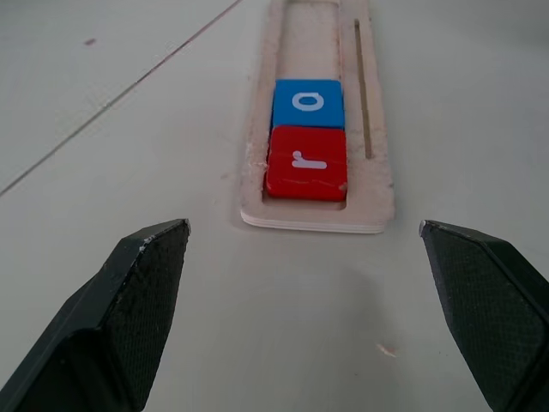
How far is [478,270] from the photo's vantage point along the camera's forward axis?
0.074m

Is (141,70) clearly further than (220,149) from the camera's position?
Yes

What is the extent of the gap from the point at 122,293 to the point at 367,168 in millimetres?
100

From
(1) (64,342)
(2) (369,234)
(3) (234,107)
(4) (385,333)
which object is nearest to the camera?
(1) (64,342)

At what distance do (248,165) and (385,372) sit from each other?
8.6 centimetres

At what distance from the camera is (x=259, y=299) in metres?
0.105

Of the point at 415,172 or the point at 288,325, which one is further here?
the point at 415,172

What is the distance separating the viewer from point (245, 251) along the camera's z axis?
115 millimetres

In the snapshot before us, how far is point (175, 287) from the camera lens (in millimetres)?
86

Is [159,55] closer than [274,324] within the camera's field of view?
No

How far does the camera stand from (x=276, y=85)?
0.514 feet

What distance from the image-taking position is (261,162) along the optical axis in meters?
0.135

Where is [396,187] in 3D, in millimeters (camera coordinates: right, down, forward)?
(47, -8, 130)

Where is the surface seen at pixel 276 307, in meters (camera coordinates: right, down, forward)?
(0.001, 0.031, 0.105)

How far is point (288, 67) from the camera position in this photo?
0.165 m

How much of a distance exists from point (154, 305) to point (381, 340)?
0.066 meters

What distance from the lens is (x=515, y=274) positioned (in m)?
0.065

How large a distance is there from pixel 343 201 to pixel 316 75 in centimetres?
7.1

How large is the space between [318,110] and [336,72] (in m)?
0.033

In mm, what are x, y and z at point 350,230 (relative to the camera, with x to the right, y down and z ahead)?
(28, 8, 122)

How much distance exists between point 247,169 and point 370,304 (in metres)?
0.067

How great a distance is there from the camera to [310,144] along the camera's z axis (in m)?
0.136

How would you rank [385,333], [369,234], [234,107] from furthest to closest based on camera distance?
[234,107] > [369,234] > [385,333]
